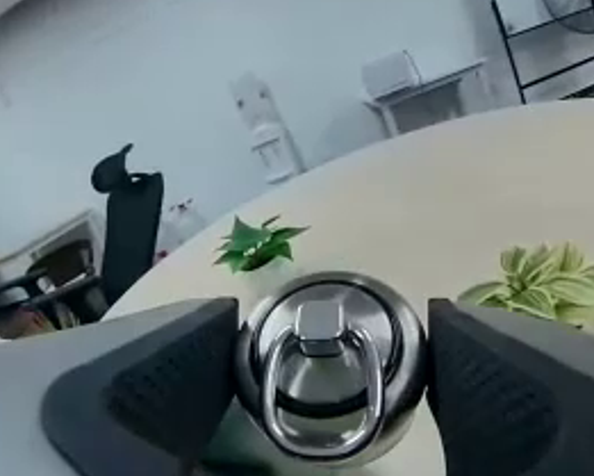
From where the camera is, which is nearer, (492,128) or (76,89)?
(492,128)

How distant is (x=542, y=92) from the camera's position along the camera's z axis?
2364 millimetres

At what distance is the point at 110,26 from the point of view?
7.758 ft

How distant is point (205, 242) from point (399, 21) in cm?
244.9

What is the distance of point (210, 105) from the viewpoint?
257.7 cm

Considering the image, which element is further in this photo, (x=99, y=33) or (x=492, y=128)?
(x=99, y=33)

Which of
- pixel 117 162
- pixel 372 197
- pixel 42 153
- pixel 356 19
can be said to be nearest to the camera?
pixel 372 197

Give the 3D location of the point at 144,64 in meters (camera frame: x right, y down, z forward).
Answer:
(-1.293, -1.339, 2.477)

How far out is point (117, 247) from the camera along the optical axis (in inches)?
54.58

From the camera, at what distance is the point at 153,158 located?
276.8 centimetres

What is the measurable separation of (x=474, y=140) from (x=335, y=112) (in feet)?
6.858

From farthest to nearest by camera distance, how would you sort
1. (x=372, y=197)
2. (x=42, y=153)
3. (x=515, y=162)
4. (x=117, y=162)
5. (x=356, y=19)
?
(x=42, y=153), (x=356, y=19), (x=117, y=162), (x=372, y=197), (x=515, y=162)

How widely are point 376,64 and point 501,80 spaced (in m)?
1.358

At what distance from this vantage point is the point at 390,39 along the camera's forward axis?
2.300m

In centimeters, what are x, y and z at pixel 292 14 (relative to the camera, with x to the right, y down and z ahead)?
(-6.8, -168.9, 226.9)

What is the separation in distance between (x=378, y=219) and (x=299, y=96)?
227.9cm

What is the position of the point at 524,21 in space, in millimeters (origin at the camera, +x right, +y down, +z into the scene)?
(1763, -1570, 1937)

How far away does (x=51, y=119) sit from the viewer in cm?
269.8

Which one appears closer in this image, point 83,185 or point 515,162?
point 515,162

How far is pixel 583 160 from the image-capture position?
1.174ft

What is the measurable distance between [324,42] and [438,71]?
3.161 feet

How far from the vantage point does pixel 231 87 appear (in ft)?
7.943

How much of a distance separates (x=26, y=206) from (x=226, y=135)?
7.316 feet
